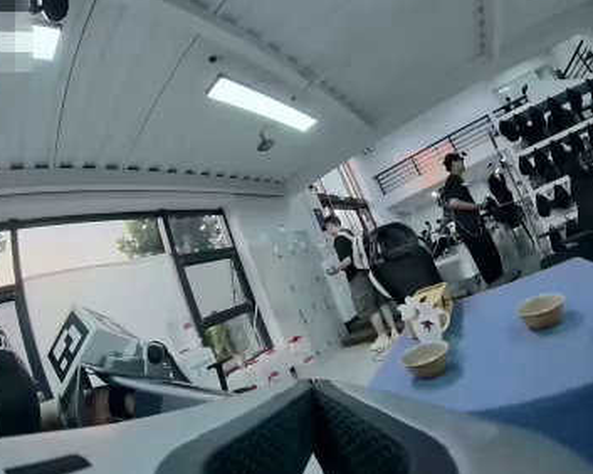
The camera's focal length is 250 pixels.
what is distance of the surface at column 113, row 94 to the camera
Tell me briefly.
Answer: The depth of the surface at column 113, row 94 is 169.0 centimeters.
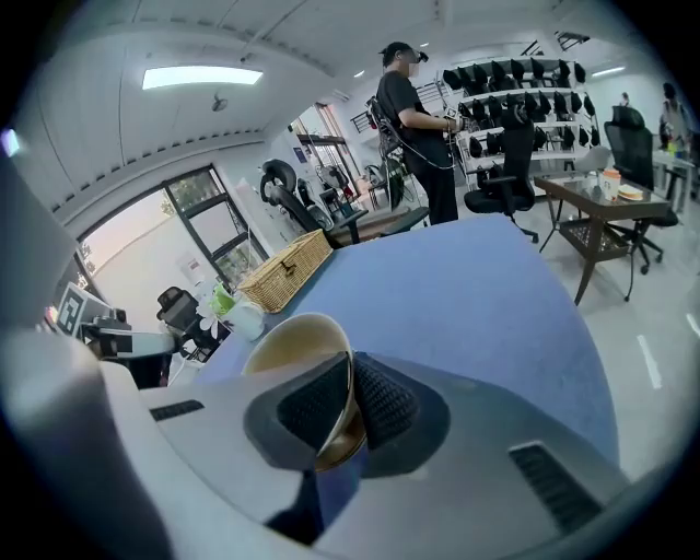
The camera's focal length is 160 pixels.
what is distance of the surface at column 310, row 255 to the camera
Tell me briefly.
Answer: The depth of the surface at column 310, row 255 is 49.9 centimeters.
